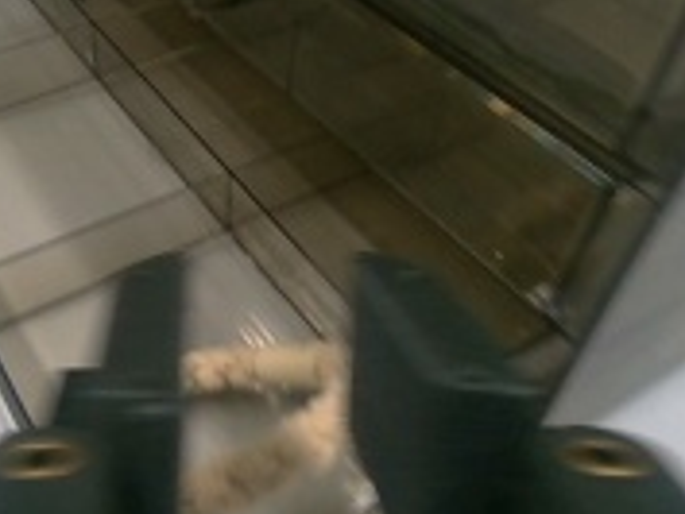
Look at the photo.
Q1. how far away is point x=648, y=396 from the camera in this shot
Reply in plain English.
A1. Point x=648, y=396 sits about 0.188 m away.

Q2. Does the gap between the lens and point x=497, y=137 exceed 0.2 m?
A2. no

Q3. Depth comparison between point x=493, y=56 and point x=179, y=245: which is farther? Reply in plain English.
A3. It's point x=179, y=245.

Q4. For this photo, is point x=474, y=59 or point x=137, y=299 closer to the camera? Reply in plain English.
A4. Looks like point x=137, y=299.

Q5. How far does the camera sit from point x=574, y=330? Reply in plain English.
A5. 0.141 m from the camera.

